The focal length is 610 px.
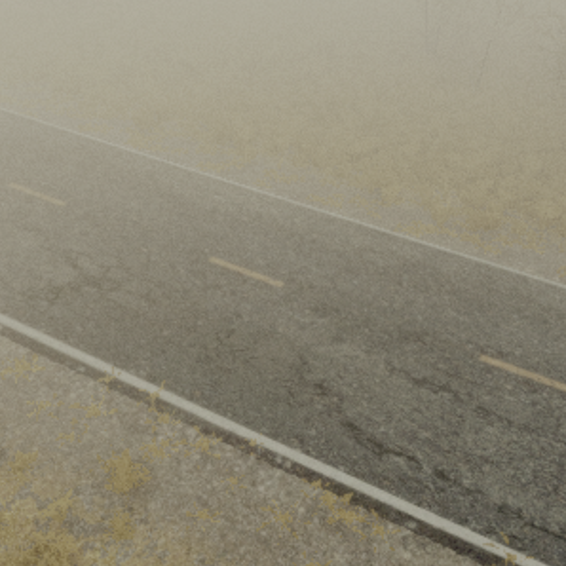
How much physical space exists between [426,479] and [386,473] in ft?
1.93

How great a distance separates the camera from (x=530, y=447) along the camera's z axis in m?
9.57

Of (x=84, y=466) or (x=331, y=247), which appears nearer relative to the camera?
(x=84, y=466)

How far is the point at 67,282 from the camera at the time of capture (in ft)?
39.7

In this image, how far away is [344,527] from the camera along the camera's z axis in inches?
333

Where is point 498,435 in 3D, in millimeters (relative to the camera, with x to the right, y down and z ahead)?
(3445, 2429, 9710)

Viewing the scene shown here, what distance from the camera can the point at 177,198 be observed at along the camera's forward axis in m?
15.2

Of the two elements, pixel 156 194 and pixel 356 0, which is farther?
pixel 356 0

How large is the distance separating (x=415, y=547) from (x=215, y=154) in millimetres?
12923

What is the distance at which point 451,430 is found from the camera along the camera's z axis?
9.74 metres

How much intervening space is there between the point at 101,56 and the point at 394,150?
1282cm

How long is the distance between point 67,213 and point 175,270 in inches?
135

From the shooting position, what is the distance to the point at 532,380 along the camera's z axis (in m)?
10.8

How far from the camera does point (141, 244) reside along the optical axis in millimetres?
13341

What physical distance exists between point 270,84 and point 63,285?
14300mm

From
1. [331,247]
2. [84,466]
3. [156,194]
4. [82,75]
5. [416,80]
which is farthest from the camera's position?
[416,80]

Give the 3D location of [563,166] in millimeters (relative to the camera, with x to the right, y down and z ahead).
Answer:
(8758, -3672, 18927)

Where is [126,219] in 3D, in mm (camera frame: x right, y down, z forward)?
(-3638, -1497, 14135)

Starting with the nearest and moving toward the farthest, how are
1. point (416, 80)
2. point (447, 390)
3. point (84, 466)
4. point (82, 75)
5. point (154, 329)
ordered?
point (84, 466) < point (447, 390) < point (154, 329) < point (82, 75) < point (416, 80)

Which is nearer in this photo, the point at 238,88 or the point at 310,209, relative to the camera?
the point at 310,209

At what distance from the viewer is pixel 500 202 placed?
1673cm

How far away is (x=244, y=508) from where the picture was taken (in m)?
8.60

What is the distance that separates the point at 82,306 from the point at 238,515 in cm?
522
